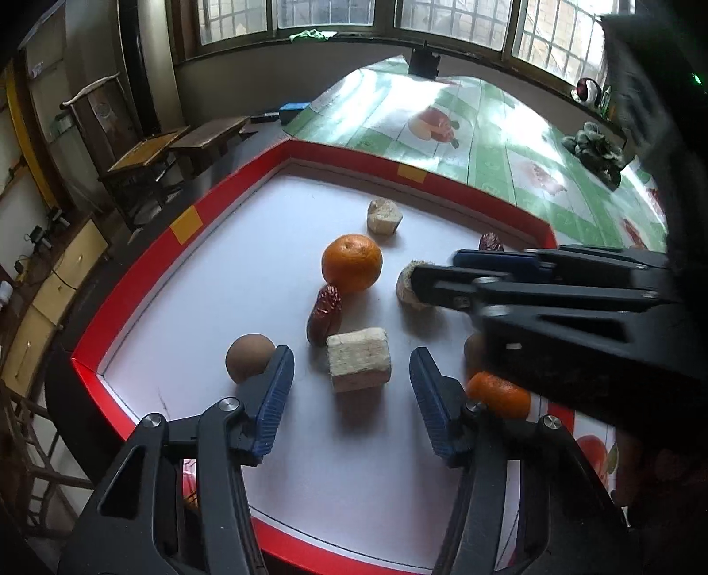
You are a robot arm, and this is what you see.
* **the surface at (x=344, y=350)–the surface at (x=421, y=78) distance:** 516 millimetres
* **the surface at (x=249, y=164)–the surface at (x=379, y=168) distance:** 115 millimetres
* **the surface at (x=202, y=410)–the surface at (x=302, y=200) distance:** 173 millimetres
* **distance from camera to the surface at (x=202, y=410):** 116 millimetres
